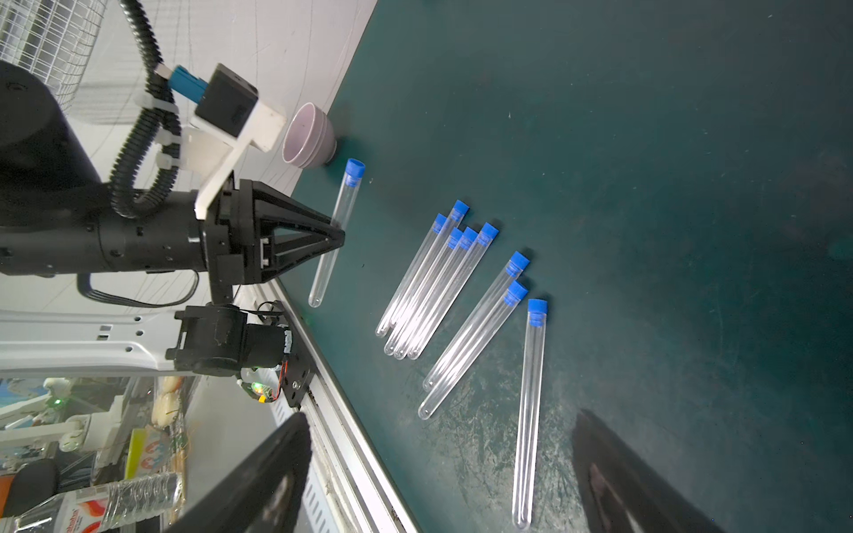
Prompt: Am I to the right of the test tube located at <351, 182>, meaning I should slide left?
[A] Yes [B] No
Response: [A] Yes

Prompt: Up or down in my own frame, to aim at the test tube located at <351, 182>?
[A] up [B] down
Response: [A] up

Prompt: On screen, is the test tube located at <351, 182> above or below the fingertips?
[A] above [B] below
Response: [A] above

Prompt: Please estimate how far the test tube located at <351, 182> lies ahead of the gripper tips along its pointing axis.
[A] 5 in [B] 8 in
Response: [B] 8 in

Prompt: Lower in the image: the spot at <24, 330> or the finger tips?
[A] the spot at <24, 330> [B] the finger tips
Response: [B] the finger tips

